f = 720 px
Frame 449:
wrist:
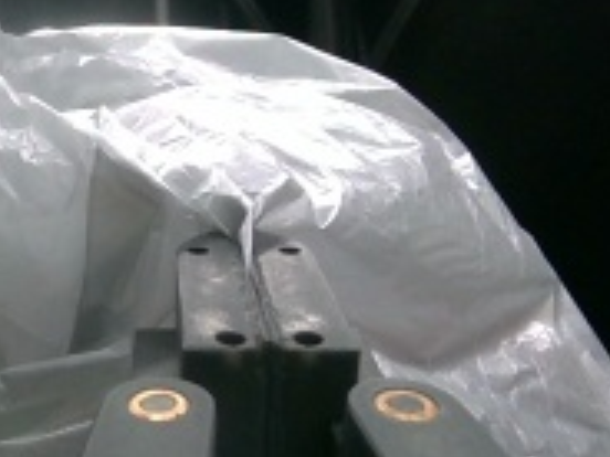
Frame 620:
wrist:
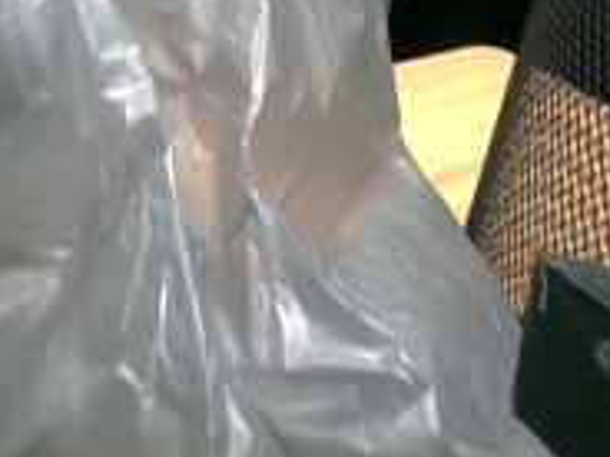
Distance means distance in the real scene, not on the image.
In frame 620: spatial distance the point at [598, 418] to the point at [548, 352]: 0.01m
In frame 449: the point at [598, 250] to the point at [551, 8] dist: 0.46m
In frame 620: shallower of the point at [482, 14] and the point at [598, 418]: the point at [598, 418]
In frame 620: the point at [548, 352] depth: 0.10m
